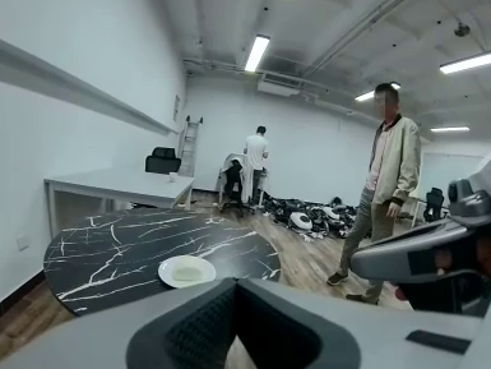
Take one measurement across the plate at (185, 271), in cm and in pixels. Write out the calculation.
Real span ≈ 15.5 cm
Edges: (158, 271), (216, 271)
Apparent span = 216 - 158 = 58 px
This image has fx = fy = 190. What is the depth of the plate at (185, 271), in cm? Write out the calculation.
Depth = focal length × real span / apparent span = 190 × 15.5 / 58 = 50.8 cm
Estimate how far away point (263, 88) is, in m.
4.344
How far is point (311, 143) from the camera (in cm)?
491.0
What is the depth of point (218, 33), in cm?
290.5
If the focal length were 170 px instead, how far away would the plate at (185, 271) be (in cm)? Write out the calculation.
Depth = focal length × real span / apparent span = 170 × 15.5 / 58 = 45.4 cm
